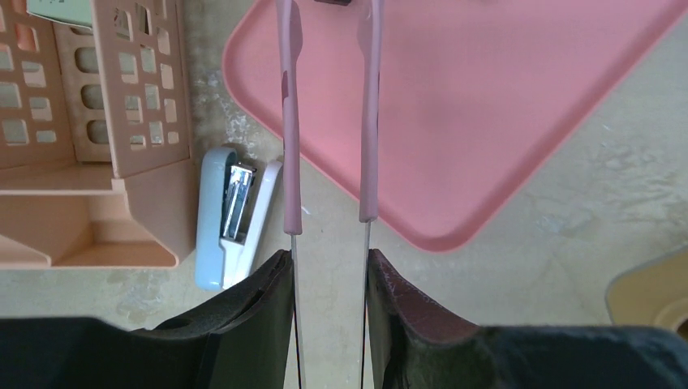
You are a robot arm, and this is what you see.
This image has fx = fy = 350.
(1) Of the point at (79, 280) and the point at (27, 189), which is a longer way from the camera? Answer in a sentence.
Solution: The farther one is the point at (79, 280).
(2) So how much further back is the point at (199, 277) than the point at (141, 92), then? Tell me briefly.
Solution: By about 0.060 metres.
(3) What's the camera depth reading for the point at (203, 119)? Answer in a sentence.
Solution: It's roughly 0.246 metres from the lens.
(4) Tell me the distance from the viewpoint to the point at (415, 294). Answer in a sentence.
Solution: The depth is 0.095 metres.
